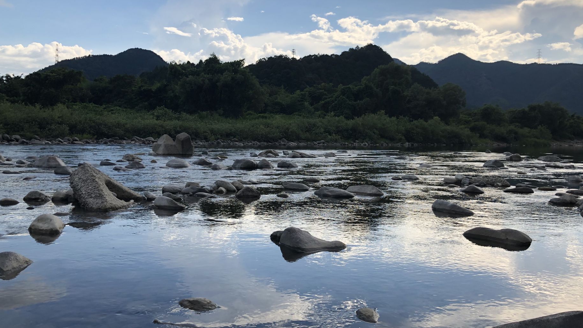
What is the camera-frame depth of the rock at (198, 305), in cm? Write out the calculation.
Edges: (178, 304), (216, 304)
Physical span across the line of sight: about 33.3 cm
Span in the image = 216 - 178 = 38 px
Focal length: about 460 px
Depth = focal length * physical span / span in the image = 460 * 33.3 / 38 = 403.1 cm
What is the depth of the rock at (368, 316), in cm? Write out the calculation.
Edges: (355, 312), (379, 317)
Physical span across the line of sight: about 20.3 cm
Span in the image = sqrt((379 - 355)^2 + (317 - 312)^2) = 25 px
Depth = focal length * physical span / span in the image = 460 * 20.3 / 25 = 373.5 cm
